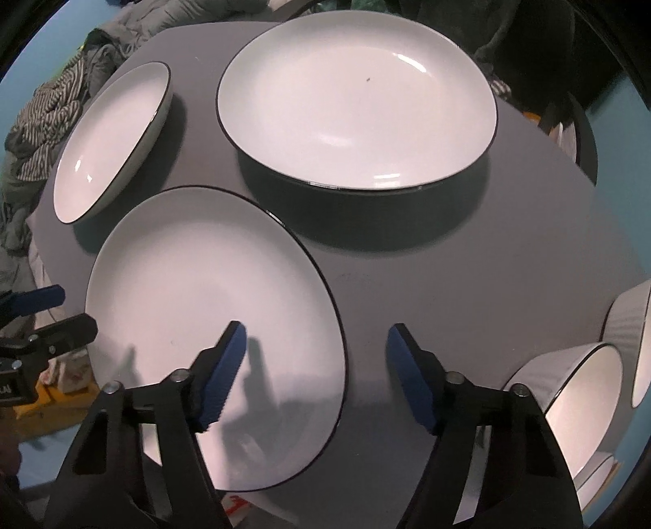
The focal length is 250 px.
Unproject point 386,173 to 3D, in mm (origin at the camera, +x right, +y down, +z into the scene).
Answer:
(40, -51, 131)

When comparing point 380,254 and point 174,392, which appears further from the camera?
point 380,254

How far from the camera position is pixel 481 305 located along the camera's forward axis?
0.422 feet

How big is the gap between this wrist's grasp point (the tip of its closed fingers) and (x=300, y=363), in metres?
0.024

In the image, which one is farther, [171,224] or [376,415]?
[171,224]

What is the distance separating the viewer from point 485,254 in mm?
132

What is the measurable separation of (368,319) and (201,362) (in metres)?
0.091

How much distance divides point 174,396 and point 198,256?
111mm

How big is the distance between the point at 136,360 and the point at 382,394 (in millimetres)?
185

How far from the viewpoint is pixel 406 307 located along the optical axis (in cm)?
13.5

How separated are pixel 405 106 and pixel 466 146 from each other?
0.159 ft

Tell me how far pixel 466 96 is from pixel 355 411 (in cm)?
20.9

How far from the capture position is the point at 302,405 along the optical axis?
0.427ft

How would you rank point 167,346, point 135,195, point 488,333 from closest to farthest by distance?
point 488,333 → point 167,346 → point 135,195

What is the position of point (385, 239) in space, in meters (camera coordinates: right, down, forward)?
(0.041, -0.014, 0.142)

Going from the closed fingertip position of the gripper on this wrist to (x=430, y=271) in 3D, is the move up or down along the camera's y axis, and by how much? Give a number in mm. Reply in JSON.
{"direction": "up", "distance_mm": 32}

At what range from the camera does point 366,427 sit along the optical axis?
127mm

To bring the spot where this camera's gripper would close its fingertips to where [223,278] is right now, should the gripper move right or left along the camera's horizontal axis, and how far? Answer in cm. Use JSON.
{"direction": "left", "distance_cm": 5.9}

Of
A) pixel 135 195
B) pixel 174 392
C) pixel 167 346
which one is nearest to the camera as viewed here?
pixel 174 392

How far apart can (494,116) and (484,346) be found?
0.142m

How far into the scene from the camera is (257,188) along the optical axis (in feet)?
0.513

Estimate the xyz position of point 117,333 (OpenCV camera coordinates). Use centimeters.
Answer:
(-17.0, 5.9, 15.8)

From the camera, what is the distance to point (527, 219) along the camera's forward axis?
0.130 meters

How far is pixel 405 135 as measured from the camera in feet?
0.431

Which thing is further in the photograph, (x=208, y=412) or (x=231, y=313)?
(x=231, y=313)

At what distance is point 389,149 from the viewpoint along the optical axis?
5.22 inches

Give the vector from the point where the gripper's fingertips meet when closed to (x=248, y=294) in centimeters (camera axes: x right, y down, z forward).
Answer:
(-4.2, -1.9, 1.7)
